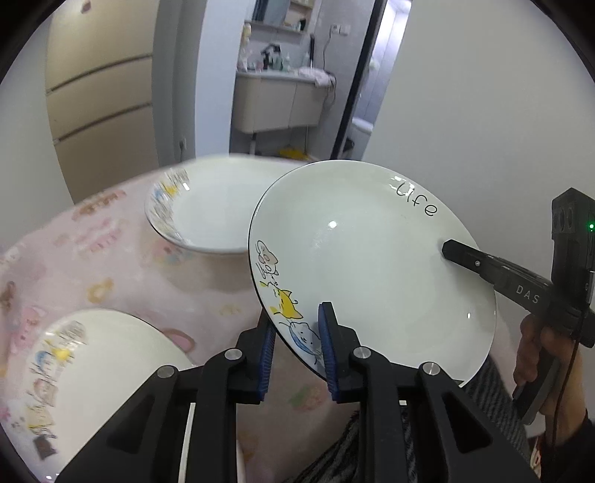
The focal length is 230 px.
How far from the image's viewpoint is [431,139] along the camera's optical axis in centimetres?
35.9

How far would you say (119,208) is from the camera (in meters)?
0.25

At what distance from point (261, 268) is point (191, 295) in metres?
0.11

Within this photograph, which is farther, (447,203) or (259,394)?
(447,203)

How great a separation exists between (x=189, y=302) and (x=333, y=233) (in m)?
0.14

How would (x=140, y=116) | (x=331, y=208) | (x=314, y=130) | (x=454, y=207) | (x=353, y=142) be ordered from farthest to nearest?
1. (x=353, y=142)
2. (x=314, y=130)
3. (x=140, y=116)
4. (x=454, y=207)
5. (x=331, y=208)

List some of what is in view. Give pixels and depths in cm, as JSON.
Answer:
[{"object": "plate", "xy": [372, 267], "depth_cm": 17.0}, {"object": "table", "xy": [112, 275], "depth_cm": 18.3}]

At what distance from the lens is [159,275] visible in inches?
7.83

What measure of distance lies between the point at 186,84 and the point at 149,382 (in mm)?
1455

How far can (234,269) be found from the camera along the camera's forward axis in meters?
0.22

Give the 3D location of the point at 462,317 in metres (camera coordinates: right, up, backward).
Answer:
(0.135, -0.054, -0.145)

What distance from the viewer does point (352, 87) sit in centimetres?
150.3

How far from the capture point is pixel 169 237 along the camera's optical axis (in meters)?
0.20

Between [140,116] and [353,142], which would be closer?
[140,116]

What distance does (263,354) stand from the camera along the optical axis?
0.08m

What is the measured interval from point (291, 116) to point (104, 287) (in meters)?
1.69

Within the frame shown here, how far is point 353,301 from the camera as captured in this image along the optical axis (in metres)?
0.15

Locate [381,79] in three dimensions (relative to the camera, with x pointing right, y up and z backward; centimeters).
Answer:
(114.1, 232.8, -230.1)
